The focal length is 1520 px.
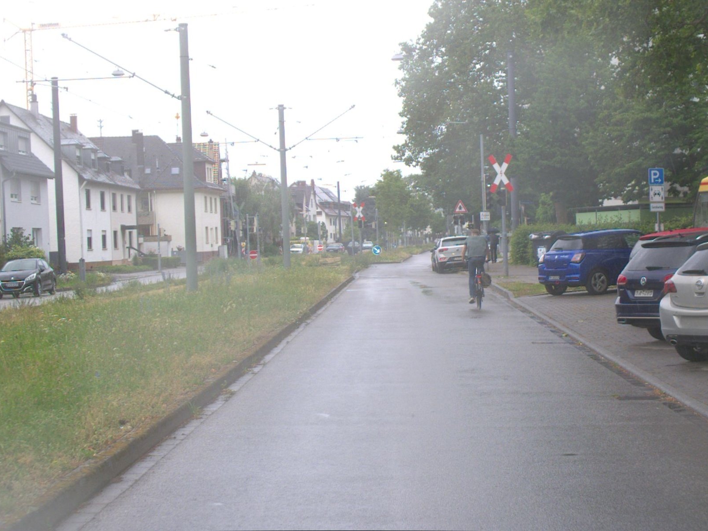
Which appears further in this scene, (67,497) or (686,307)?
(686,307)

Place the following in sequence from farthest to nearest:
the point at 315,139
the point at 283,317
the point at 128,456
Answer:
the point at 315,139 → the point at 283,317 → the point at 128,456

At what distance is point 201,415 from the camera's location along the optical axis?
13.5 meters

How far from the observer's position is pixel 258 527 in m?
8.34

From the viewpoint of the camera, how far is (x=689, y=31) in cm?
3718

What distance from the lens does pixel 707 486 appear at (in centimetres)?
955

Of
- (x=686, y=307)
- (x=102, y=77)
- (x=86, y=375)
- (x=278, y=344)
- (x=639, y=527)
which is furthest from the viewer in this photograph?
(x=102, y=77)

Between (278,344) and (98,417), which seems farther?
(278,344)

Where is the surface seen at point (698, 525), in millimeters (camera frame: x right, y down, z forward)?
(1877, 1403, 8282)

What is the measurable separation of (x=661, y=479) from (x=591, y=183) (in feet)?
183

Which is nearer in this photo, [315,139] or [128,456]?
[128,456]

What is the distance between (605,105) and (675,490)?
188 ft

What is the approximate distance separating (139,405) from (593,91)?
5371 cm

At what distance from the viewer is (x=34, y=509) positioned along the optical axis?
7983mm

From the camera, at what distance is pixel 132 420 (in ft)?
38.8

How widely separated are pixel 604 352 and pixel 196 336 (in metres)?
5.51

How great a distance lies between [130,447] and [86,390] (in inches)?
103

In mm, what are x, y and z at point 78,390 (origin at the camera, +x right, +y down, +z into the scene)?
(-2446, 1105, 13457)

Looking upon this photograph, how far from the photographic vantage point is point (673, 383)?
15803 mm

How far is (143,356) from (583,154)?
165 ft

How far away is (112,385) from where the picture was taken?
13.5 meters

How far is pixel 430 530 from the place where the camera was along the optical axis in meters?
8.31

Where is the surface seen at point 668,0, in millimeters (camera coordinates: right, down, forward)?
(6698, -5606, 32319)
